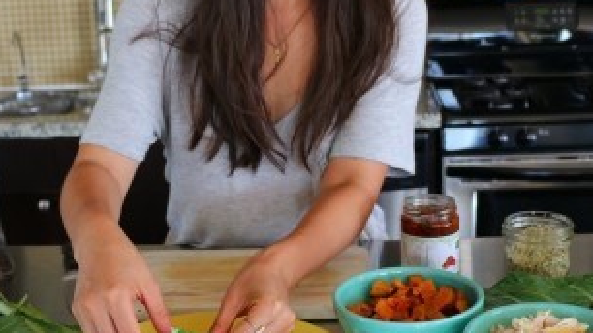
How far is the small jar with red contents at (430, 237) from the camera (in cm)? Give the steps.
Endpoints: (430, 193), (430, 267)
Real size ≈ 8.6 cm
Apparent size = 267 - 193 = 74 px
Focal length ≈ 890 px
Depth = focal length · real size / apparent size = 890 · 8.6 / 74 = 103.4 cm
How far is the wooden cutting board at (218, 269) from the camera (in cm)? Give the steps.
Endpoints: (149, 267), (376, 264)
Real size ≈ 29.6 cm
Apparent size = √((376 - 149)² + (267 - 264)²) = 227 px
Depth = focal length · real size / apparent size = 890 · 29.6 / 227 = 116.1 cm
